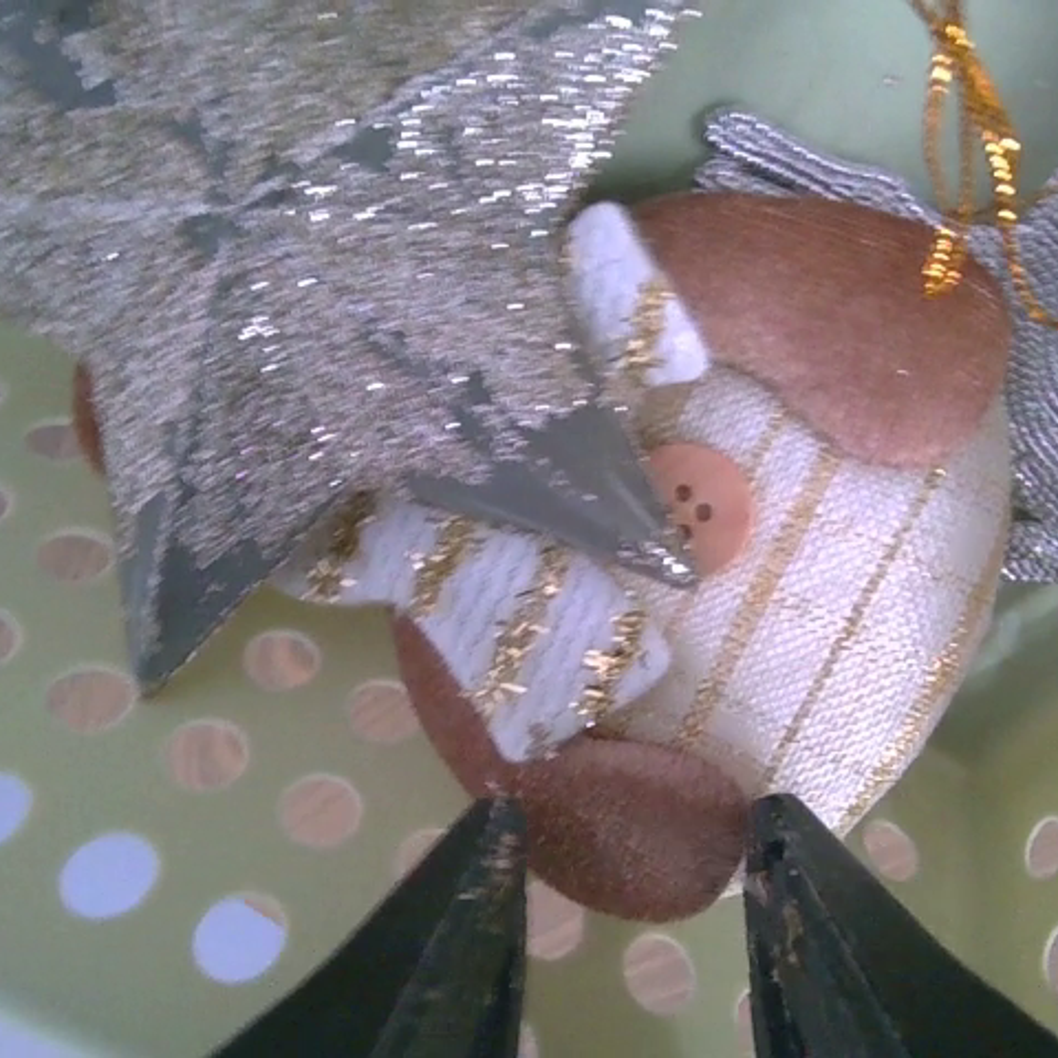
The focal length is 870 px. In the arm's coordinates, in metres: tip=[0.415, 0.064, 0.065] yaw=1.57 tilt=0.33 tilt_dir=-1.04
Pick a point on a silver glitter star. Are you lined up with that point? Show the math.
Silver glitter star: pixel (276, 210)
Spot straight below the gripper: (636, 848)
Error right in the picture ≈ -0.037 m
Error up in the picture ≈ 0.063 m
Picture right, in the arm's axes = (cos(yaw), sin(yaw)) = (cos(1.57), sin(1.57)) = (0.001, 1.000)
Picture up, in the arm's axes = (-sin(yaw), cos(yaw)) = (-1.000, 0.001)
Move = error right × picture right + error up × picture up = -0.037 × (0.001, 1.000) + 0.063 × (-1.000, 0.001) = (-0.063, -0.037) m
New position = tip + move = (0.415, 0.064) + (-0.063, -0.037) = (0.352, 0.027) m
Length of the move = √((-0.063)² + (-0.037)²) = 0.073 m
Lined up (within 0.02 m)? 0.073 ≥ 0.02, so no
